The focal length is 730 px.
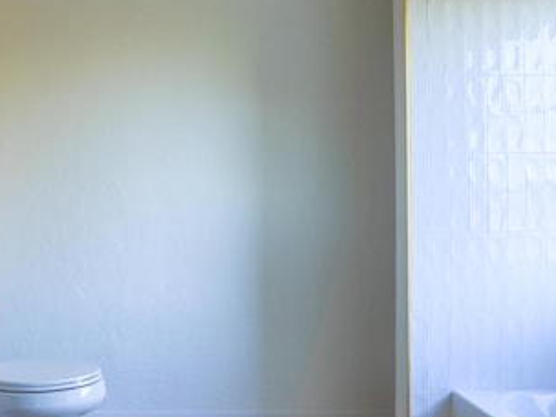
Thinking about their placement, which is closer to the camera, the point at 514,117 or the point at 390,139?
the point at 514,117

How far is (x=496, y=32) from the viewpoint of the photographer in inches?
109

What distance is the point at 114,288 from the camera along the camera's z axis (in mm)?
3126

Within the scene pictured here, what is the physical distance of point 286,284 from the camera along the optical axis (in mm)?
3226

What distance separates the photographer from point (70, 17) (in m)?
3.09

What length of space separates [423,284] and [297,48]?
117 centimetres

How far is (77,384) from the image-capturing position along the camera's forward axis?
249 centimetres

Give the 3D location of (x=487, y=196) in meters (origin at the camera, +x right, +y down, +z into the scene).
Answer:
(0.73, -0.04, 2.77)

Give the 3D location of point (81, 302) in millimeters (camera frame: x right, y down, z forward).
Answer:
(-853, 412, 3103)

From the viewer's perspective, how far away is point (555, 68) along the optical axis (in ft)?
9.24

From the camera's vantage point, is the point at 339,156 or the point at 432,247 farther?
the point at 339,156

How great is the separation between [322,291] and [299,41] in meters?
1.09

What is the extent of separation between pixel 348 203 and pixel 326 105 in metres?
0.44

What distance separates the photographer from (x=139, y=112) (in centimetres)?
313

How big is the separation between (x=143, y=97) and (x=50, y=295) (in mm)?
954

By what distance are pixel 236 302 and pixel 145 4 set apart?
4.46 feet

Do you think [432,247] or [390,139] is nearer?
[432,247]

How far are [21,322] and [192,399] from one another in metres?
0.82

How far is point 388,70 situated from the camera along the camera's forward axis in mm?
3308

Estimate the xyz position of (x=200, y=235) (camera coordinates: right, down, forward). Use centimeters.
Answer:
(-34, 12, 317)

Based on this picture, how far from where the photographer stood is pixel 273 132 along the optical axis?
3.22 metres
